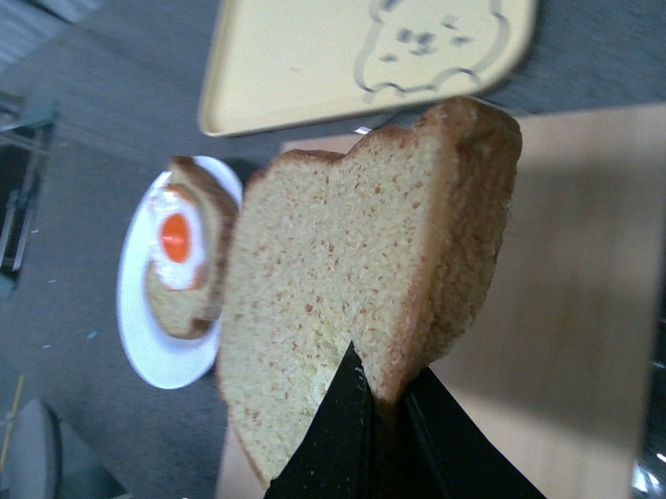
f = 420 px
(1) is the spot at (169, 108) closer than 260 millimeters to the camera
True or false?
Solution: False.
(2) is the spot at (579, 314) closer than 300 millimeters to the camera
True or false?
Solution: True.
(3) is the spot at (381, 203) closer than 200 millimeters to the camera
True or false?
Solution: True.
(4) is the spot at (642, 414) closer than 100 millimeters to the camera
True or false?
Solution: False.
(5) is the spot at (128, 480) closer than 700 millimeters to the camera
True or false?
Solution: True.
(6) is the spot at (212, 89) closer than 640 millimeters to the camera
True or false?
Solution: True.
